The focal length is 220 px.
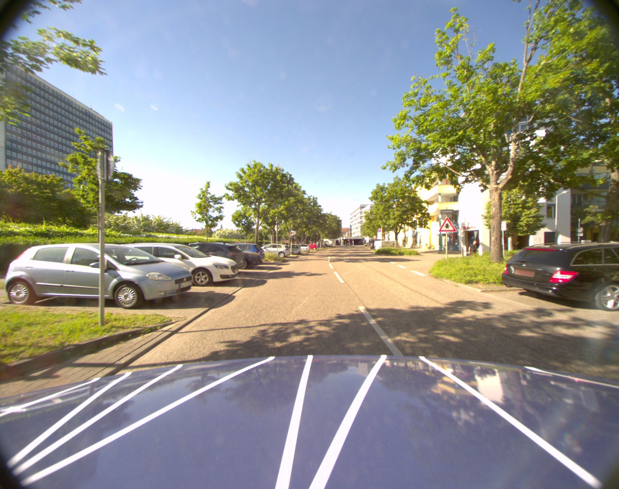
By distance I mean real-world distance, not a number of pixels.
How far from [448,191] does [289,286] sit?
114ft

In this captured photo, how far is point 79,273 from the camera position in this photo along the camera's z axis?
500 cm

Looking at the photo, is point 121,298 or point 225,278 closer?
point 121,298

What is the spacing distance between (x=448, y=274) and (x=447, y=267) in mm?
1044

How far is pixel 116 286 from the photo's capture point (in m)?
4.91

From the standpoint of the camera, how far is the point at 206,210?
60.9ft

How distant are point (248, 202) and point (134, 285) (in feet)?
45.8

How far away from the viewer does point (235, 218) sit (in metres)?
29.0

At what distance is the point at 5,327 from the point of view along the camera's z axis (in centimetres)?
394

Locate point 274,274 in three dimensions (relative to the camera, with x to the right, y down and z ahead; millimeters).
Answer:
(-1987, 1500, 11914)

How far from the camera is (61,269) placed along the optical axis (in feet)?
16.8

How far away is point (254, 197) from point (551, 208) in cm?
3880

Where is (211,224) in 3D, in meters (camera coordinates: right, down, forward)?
(-9.25, -2.07, 20.21)

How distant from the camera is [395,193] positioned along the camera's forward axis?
28.2 meters

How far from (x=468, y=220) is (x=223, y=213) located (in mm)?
33163

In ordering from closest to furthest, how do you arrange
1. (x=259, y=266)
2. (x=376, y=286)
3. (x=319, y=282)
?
(x=376, y=286) → (x=319, y=282) → (x=259, y=266)

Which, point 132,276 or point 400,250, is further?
point 400,250

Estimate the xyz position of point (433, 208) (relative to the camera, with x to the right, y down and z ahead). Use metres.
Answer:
(19.99, -6.30, 35.32)

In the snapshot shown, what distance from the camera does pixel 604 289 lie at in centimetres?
460

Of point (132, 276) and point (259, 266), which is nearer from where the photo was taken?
point (132, 276)

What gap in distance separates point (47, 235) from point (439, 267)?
77.6ft

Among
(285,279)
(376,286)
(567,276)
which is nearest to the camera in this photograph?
(567,276)

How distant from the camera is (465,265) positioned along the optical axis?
9.48 metres
